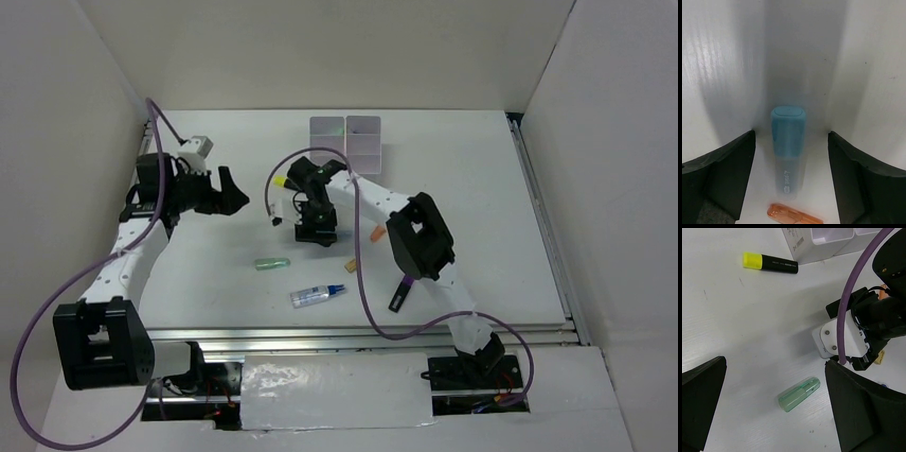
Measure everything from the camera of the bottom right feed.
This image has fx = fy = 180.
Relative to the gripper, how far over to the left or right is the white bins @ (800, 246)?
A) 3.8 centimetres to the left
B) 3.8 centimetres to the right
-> B)
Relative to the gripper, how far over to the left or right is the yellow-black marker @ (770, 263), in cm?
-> 1.7 centimetres to the left.
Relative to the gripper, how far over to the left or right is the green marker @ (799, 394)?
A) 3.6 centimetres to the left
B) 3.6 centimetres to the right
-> B)
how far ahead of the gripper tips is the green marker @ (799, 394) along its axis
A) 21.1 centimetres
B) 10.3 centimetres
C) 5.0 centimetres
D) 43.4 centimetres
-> C)
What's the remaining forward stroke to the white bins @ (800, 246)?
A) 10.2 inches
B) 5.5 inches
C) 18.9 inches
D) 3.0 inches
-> A)
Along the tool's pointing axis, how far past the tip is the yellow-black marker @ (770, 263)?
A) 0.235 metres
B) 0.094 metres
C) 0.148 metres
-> A)
